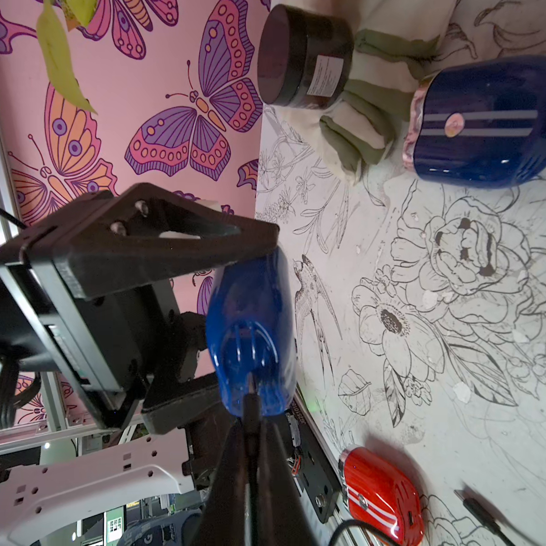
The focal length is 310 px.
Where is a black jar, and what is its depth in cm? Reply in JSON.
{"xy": [305, 46], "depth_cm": 24.2}
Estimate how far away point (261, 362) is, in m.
0.108
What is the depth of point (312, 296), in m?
0.368
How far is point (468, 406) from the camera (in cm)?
19.3
